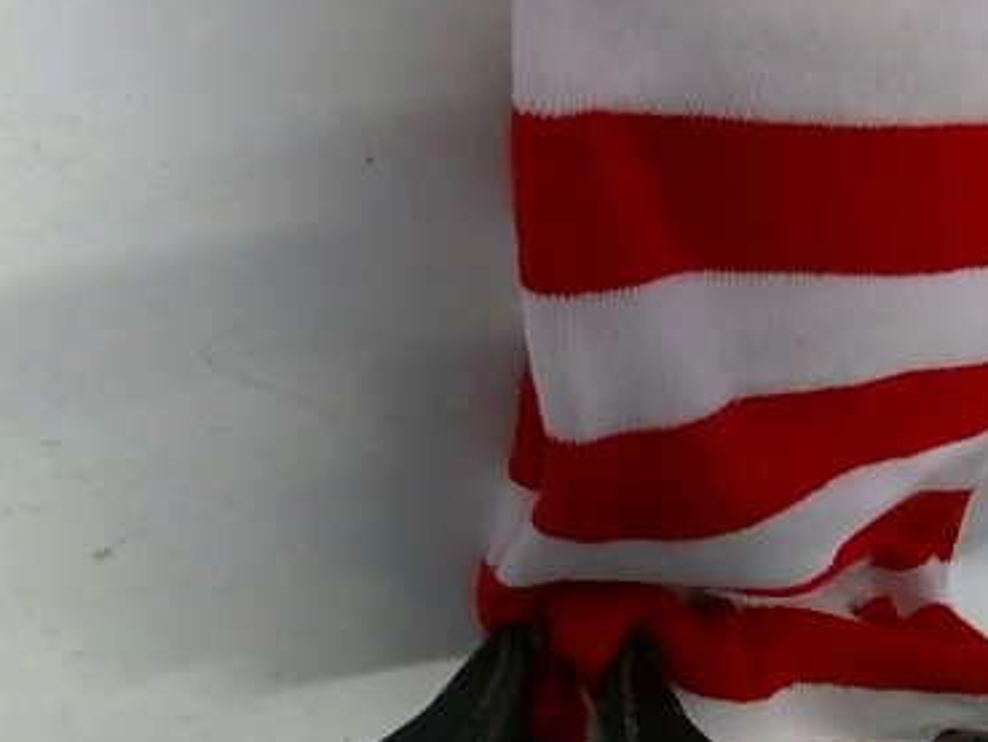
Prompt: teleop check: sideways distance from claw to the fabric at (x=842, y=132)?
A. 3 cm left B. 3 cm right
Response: B

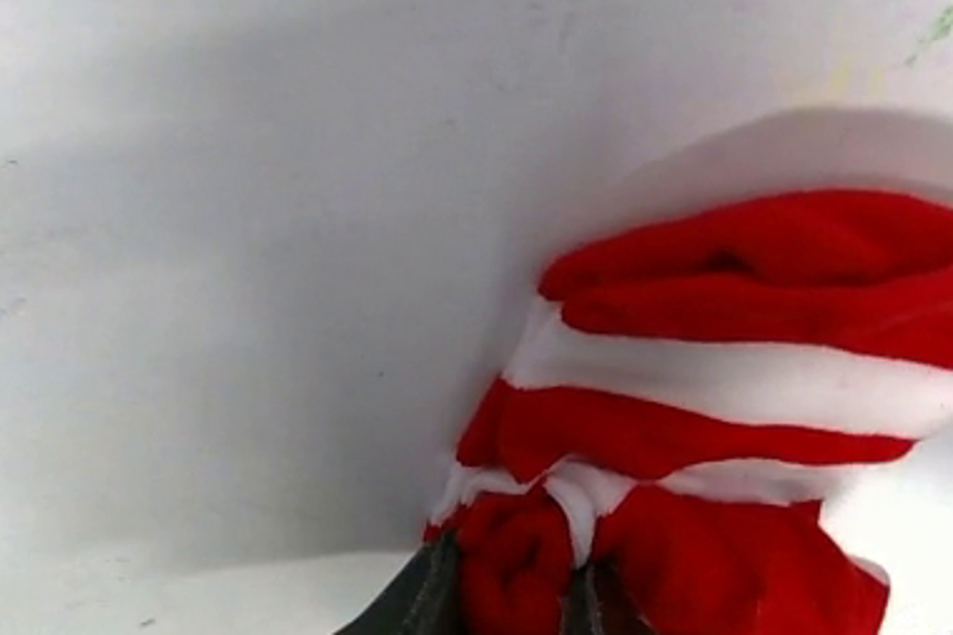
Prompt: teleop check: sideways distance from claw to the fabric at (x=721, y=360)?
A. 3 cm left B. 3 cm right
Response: B

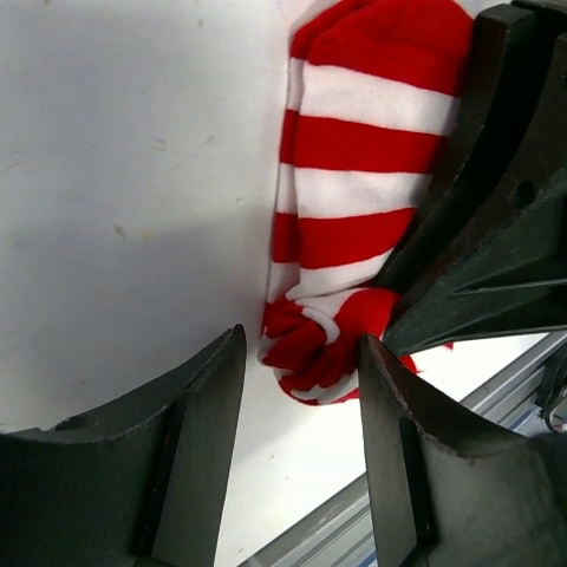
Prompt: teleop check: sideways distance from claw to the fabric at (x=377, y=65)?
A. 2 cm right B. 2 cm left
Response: A

